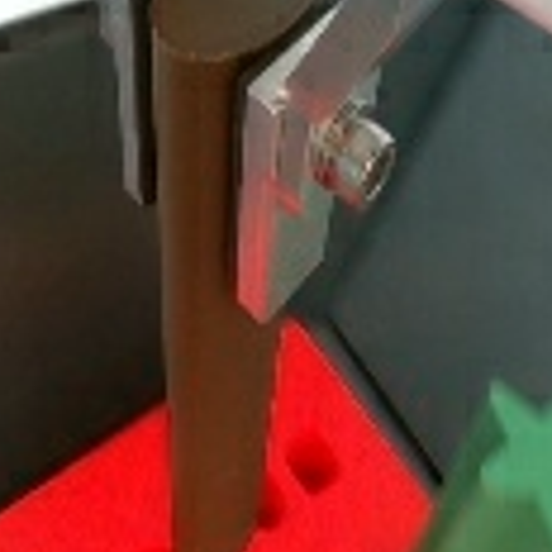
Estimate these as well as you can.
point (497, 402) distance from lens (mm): 185
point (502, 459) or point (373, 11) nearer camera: point (373, 11)
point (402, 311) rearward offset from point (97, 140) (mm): 96
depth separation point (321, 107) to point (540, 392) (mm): 218
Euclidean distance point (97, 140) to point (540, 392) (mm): 204
